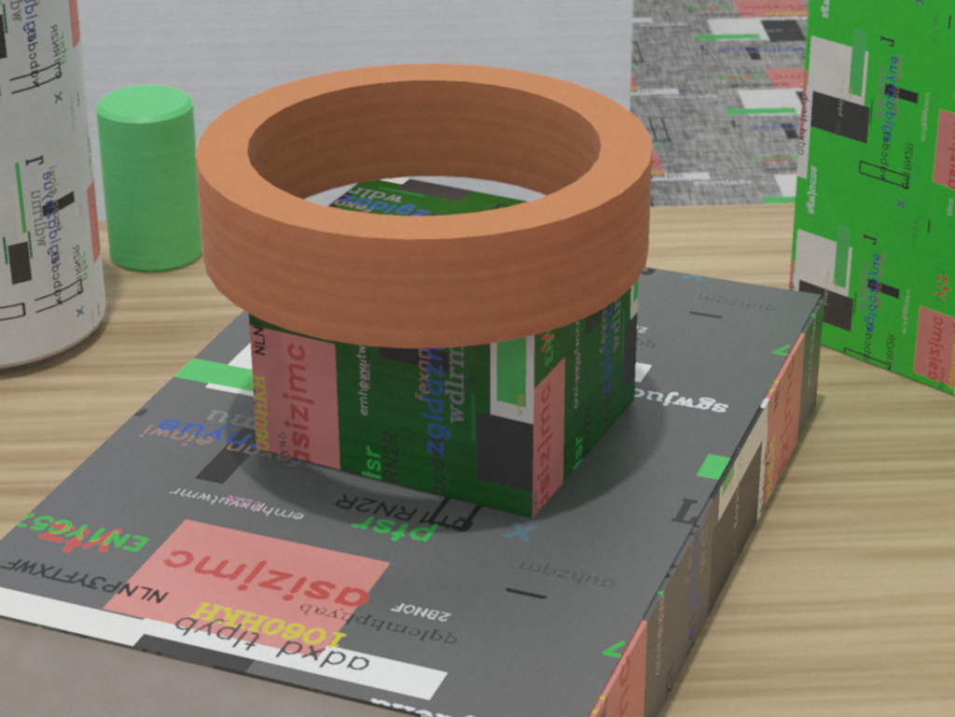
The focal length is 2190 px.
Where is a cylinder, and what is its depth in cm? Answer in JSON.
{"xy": [149, 177], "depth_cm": 63.6}
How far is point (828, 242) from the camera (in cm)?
59.3
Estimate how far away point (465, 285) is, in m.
0.43
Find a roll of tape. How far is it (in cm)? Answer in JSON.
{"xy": [425, 257], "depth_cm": 42.9}
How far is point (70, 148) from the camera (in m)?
0.58
